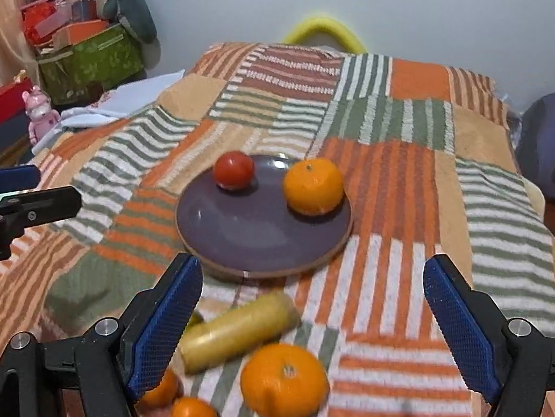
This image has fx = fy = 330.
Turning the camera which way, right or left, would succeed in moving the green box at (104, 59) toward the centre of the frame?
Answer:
left
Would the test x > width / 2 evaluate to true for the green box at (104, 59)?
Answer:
no
